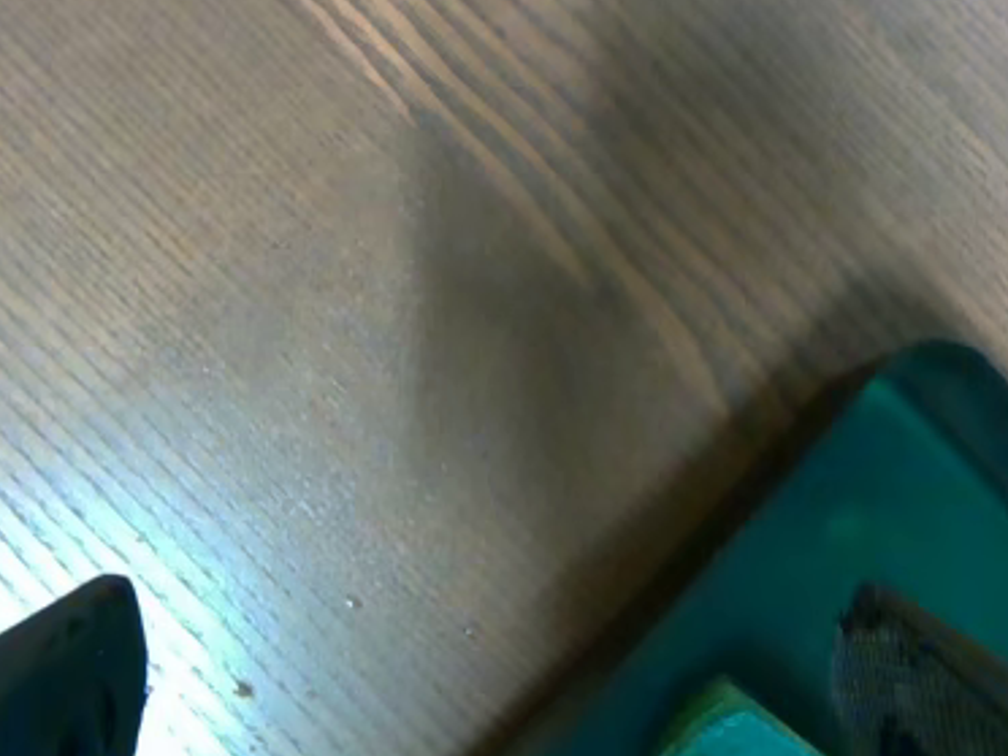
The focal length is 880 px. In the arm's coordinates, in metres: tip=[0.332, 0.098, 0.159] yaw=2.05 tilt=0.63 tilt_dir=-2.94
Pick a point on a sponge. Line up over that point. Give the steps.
Sponge: pixel (743, 746)
Going straight down, the gripper lands at: (375, 513)
Error right in the picture ≈ 0.097 m
Error up in the picture ≈ -0.061 m
Picture right, in the arm's axes = (cos(yaw), sin(yaw)) = (cos(2.05), sin(2.05)) = (-0.461, 0.887)
Picture up, in the arm's axes = (-sin(yaw), cos(yaw)) = (-0.887, -0.461)
Move = error right * picture right + error up * picture up = 0.097 * (-0.461, 0.887) + (-0.061) * (-0.887, -0.461) = (0.009, 0.114) m
New position = tip + move = (0.332, 0.098) + (0.009, 0.114) = (0.341, 0.212) m
Length of the move = sqrt(0.009^2 + 0.114^2) = 0.114 m
Already lined up (within 0.02 m)? 0.114 >= 0.02, so no
